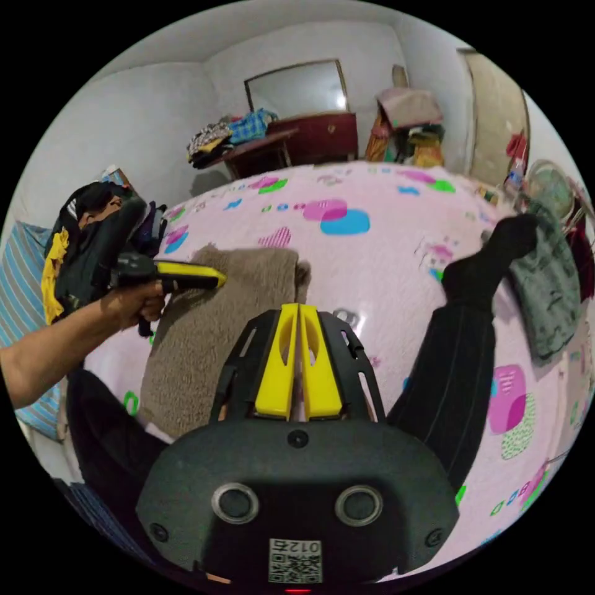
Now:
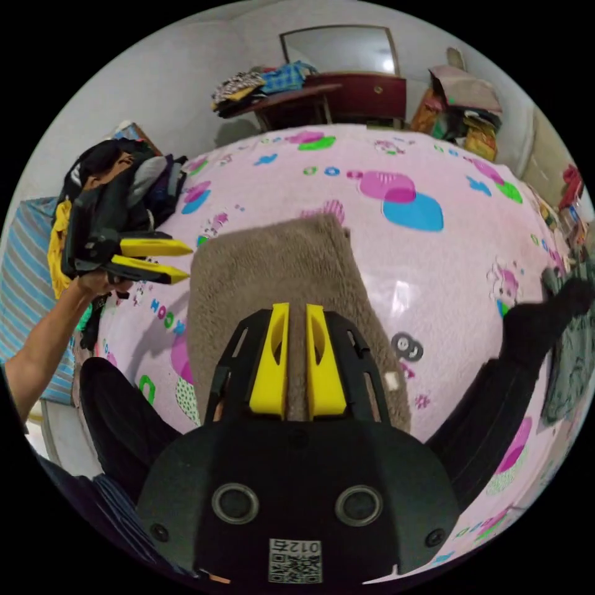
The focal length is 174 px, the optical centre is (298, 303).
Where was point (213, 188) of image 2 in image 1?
[190, 231]
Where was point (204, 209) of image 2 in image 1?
[183, 248]
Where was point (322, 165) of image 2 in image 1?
[275, 203]
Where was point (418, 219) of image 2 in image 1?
[348, 227]
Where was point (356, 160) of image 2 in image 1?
[302, 194]
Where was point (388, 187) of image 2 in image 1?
[325, 210]
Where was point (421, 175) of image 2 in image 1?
[354, 195]
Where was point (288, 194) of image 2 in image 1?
[249, 229]
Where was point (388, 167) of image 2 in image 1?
[327, 195]
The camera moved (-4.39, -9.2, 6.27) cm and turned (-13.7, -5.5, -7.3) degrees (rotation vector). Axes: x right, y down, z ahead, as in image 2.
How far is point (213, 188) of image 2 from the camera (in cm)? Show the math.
Match in image 1: (190, 231)
Lens distortion: too large to triangulate
Depth by eye ≈ 50.9 cm
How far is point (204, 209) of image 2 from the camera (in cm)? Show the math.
Match in image 1: (183, 248)
Lens distortion: too large to triangulate
Depth by eye ≈ 47.1 cm
